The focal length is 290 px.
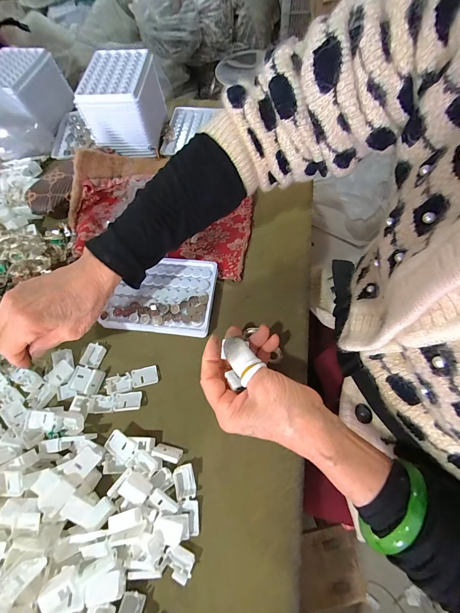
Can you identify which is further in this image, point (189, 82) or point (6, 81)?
point (189, 82)

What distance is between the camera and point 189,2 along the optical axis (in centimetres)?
119.7

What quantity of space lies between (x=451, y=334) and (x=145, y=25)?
5.390ft

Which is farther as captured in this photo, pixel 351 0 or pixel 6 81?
pixel 6 81

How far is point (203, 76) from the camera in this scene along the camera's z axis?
1.429m

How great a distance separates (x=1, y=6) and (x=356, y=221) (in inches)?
99.88

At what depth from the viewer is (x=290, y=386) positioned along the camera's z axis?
0.240m

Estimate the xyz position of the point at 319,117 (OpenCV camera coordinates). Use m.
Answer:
(0.071, -0.150, 0.227)

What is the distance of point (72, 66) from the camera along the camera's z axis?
125.4 centimetres

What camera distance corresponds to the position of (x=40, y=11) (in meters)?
1.323

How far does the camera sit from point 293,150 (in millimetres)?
263

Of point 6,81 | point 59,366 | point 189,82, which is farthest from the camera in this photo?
point 189,82

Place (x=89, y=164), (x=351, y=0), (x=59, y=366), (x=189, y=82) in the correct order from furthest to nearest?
(x=189, y=82), (x=89, y=164), (x=59, y=366), (x=351, y=0)

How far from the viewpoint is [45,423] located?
28.8 centimetres

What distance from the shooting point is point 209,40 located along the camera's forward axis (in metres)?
1.273

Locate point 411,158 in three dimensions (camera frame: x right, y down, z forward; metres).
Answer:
(0.144, -0.118, 0.228)

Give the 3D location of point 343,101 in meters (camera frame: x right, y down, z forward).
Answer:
(0.085, -0.154, 0.214)

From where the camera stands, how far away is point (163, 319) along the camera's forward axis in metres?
0.329

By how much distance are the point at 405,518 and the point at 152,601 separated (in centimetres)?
21.9

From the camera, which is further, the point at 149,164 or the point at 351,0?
the point at 149,164

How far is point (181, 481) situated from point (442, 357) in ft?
0.813

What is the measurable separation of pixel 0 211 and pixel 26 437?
0.345m

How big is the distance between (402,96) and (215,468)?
1.135ft
